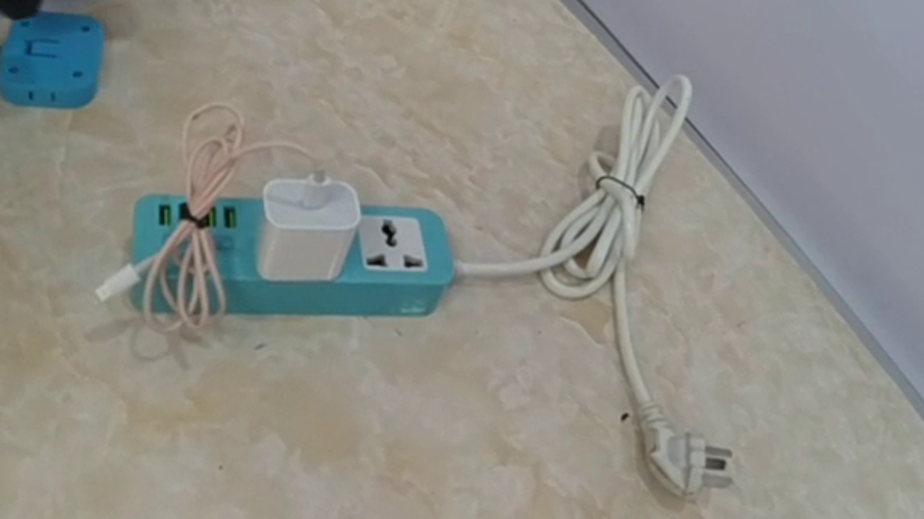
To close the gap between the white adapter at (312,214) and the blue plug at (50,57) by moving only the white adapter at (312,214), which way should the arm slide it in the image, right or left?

left

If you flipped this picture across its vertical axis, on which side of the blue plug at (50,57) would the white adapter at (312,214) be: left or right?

left

